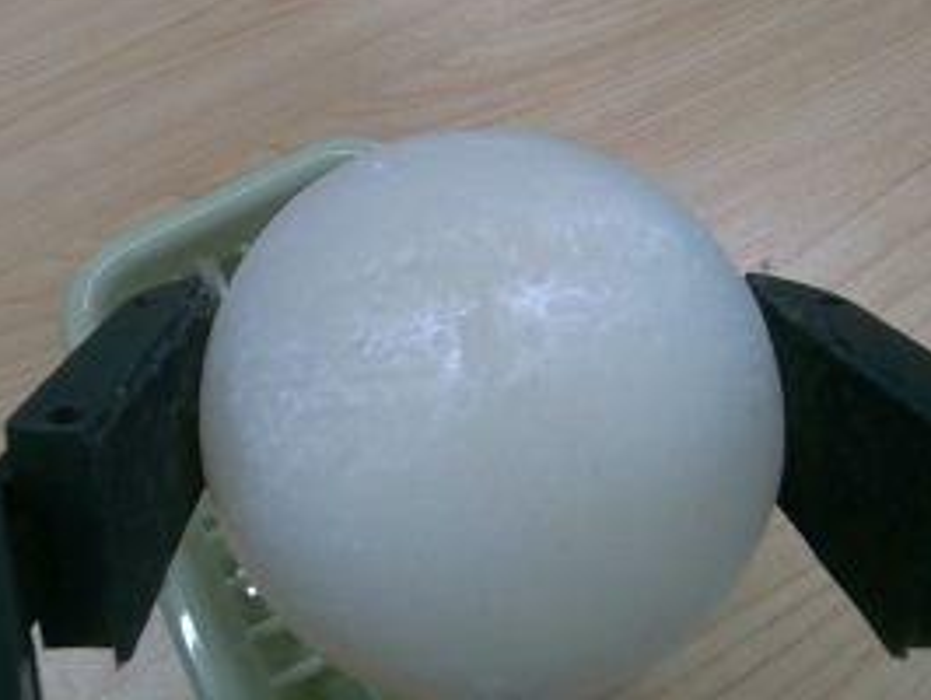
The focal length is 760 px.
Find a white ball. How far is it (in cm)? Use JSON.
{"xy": [491, 397], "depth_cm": 7.1}
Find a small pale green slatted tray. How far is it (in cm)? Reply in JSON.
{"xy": [243, 656], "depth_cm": 13.2}
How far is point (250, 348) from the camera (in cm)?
7.8
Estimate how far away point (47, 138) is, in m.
0.217
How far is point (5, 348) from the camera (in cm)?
19.0
